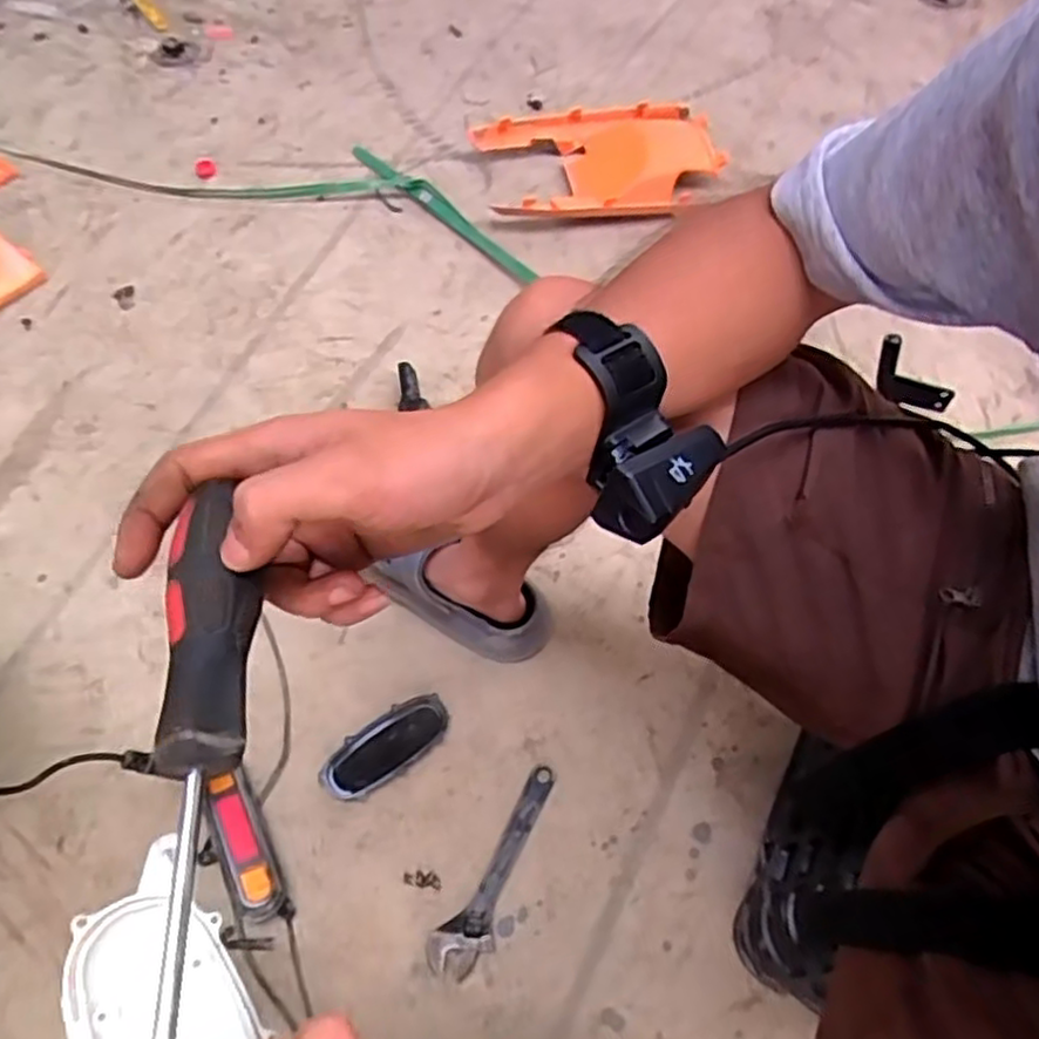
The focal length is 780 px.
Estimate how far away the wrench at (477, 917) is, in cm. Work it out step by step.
Edge pixels: (555, 778), (435, 973)
Actual size parallel to the image plane ≈ 20.9 cm
Size in pixels = sqrt((555 - 435)^2 + (973 - 778)^2) = 229 px
Distance from the camera = focal length * actual size / size in pixels = 780 * 20.9 / 229 = 71.2 cm
